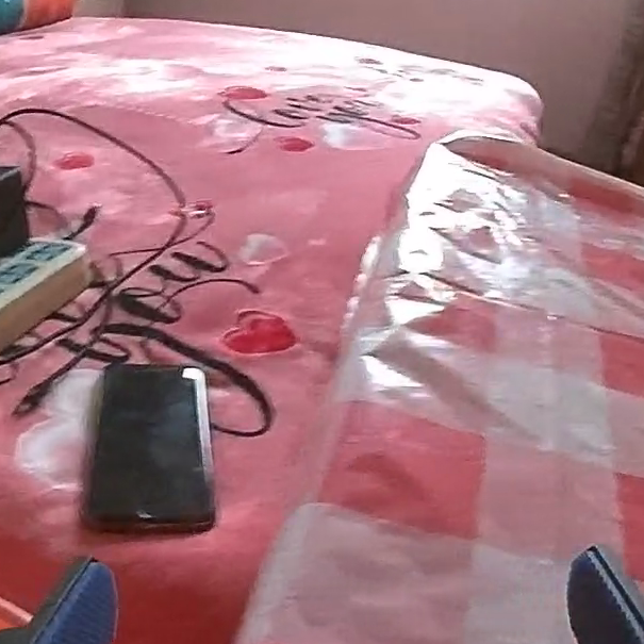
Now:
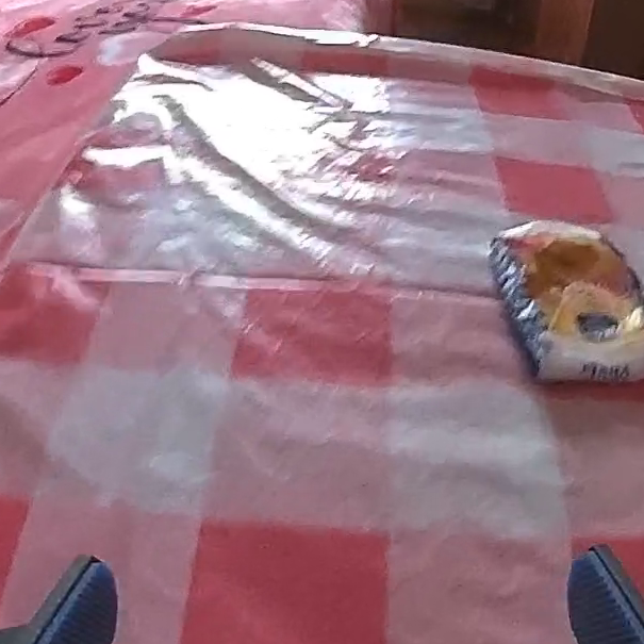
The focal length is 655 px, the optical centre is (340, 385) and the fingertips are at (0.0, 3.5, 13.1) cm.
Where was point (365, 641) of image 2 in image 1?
out of view
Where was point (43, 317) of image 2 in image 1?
[451, 315]
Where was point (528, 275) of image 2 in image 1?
out of view
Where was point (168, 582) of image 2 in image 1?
[604, 505]
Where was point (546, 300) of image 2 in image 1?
out of view
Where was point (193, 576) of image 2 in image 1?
[620, 504]
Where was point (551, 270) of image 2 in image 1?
out of view
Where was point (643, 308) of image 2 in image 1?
out of view
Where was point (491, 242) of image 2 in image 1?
out of view
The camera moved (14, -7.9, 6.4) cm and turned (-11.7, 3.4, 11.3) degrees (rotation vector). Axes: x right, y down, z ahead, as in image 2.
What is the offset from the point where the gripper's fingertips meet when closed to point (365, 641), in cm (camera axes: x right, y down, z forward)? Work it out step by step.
Same point in image 1: out of view, so can't triangulate
Estimated depth ≈ 17.0 cm
Right of the camera ≈ 0.7 cm
Down from the camera ≈ 7.0 cm
From the fingertips = (right, down, depth) − fingertips = (0.7, 7.0, 17.0) − (0.0, 3.5, 13.1) = (0.7, 3.5, 3.9) cm
Between the fingers? no
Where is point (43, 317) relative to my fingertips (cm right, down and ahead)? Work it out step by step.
Same point in image 1: (451, 315)
Lens distortion: too large to triangulate
Estimated depth ≈ 24.1 cm
Right of the camera ≈ -11.9 cm
Down from the camera ≈ -2.7 cm
From the fingertips = (right, down, depth) − fingertips = (-11.9, -2.7, 24.1) − (0.0, 3.5, 13.1) = (-11.9, -6.2, 11.0) cm
Between the fingers? no
